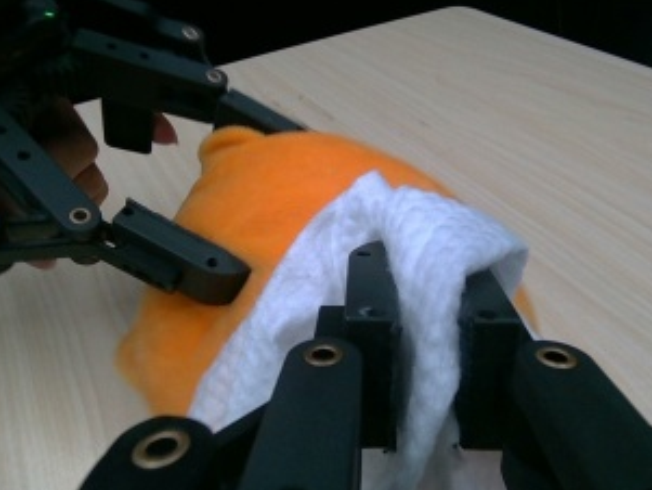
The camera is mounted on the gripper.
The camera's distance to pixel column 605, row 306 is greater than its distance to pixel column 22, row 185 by 101 mm.
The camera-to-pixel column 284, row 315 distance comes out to 96 mm.
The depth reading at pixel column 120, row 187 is 346 mm.
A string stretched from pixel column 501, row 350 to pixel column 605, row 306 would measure 200 mm.
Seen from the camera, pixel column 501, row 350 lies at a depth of 72 mm.
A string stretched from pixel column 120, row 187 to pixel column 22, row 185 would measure 224 mm.
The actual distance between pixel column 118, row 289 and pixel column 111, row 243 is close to 151 mm.
